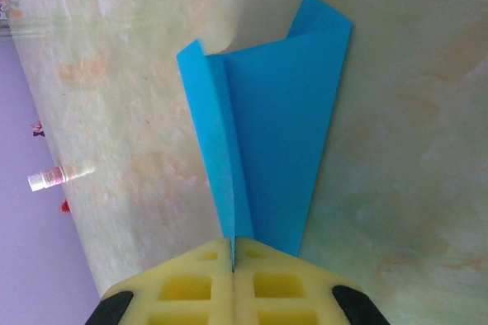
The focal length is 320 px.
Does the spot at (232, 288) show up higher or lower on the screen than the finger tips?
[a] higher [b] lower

b

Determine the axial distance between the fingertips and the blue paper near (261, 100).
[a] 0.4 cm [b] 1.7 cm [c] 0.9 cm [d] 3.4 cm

d

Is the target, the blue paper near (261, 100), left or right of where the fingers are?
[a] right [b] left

a

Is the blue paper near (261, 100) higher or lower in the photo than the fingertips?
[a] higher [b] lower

a

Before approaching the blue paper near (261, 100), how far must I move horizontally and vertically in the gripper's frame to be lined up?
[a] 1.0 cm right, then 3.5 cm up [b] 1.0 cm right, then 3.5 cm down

a

